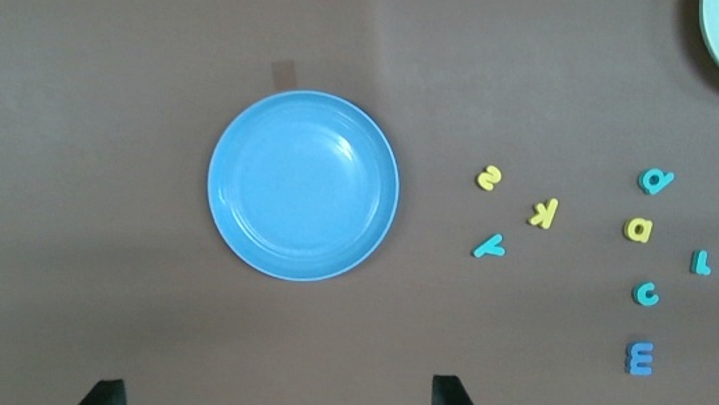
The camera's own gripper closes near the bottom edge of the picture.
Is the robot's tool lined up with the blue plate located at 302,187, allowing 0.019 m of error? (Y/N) N
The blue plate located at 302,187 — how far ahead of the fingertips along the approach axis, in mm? 392 mm
